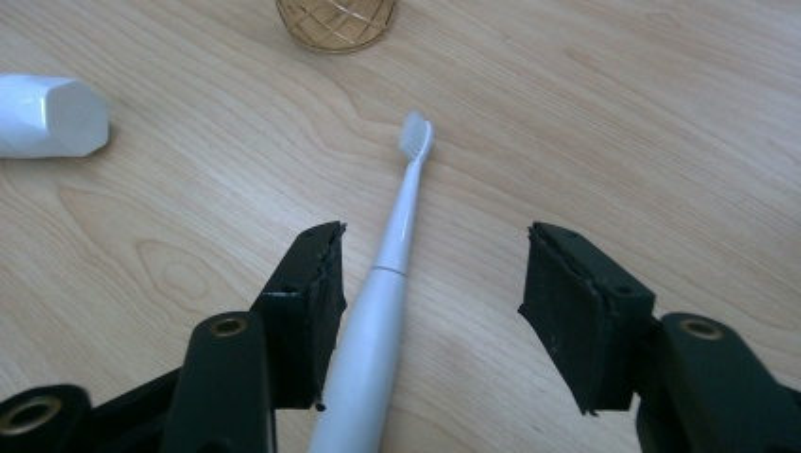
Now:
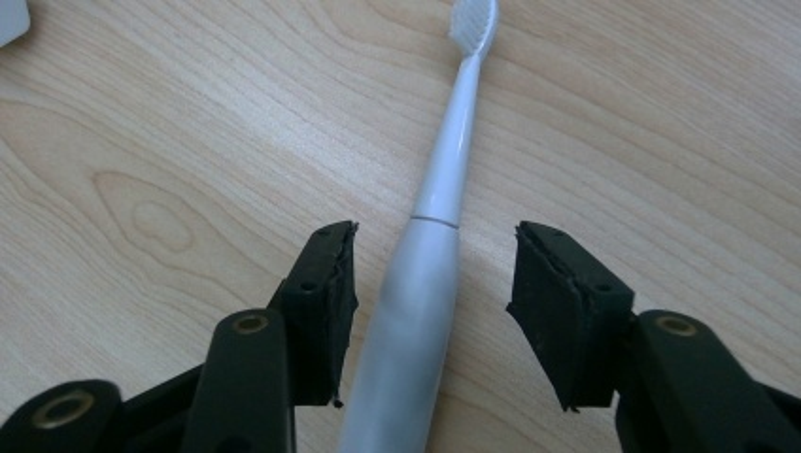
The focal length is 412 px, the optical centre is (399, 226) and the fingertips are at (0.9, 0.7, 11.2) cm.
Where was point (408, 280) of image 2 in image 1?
[367, 315]
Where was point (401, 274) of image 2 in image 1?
[362, 310]
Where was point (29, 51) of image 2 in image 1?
[102, 158]
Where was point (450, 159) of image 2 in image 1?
[400, 227]
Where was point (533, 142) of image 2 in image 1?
[463, 218]
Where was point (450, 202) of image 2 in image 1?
[400, 257]
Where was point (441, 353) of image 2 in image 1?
[390, 374]
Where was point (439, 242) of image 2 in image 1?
[392, 286]
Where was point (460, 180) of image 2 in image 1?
[407, 242]
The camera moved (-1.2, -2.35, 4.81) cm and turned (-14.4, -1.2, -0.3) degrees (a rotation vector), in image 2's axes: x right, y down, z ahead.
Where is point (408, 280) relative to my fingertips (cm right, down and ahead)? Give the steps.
Same point in image 1: (367, 315)
Lens distortion: small
With the camera's turn undone = (367, 315) rotated by (14.4, 1.2, 0.3) degrees = (376, 210)
Parallax in y = 210 - 280 = -70 px
Pixels from centre = 210 - 226 = -16 px
Depth = (focal length · move down - pixels from centre · move ahead) / parallax = (412 · (-2.35) - (-16) · 4.81) / (-70) = (-968.2 - (-76.96)) / (-70) = -891.24 / (-70) = 12.7 cm
Right of the camera = (x - centre x) · depth / focal length = (408 - 399) · 12.7 / 412 = 0.3 cm
Down from the camera = (y - centre y) · depth / focal length = (280 - 226) · 12.7 / 412 = 1.7 cm
Offset = (right, down, depth) - fingertips = (0.3, 1.7, 12.7) - (0.9, 0.7, 11.2) = (-0.6, 1.0, 1.5) cm
Between the fingers? maybe
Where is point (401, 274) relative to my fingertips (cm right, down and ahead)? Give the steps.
Same point in image 1: (362, 310)
Lens distortion: small
With the camera's turn undone = (362, 310) rotated by (14.4, 1.2, 0.3) degrees = (371, 205)
Parallax in y = 205 - 274 = -69 px
Pixels from centre = 205 - 226 = -21 px
Depth = (focal length · move down - pixels from centre · move ahead) / parallax = (412 · (-2.35) - (-21) · 4.81) / (-69) = (-968.2 - (-101.01)) / (-69) = -867.19 / (-69) = 12.6 cm
Right of the camera = (x - centre x) · depth / focal length = (401 - 399) · 12.6 / 412 = 0.1 cm
Down from the camera = (y - centre y) · depth / focal length = (274 - 226) · 12.6 / 412 = 1.5 cm
Offset = (right, down, depth) - fingertips = (0.1, 1.5, 12.6) - (0.9, 0.7, 11.2) = (-0.8, 0.8, 1.4) cm
Between the fingers? maybe
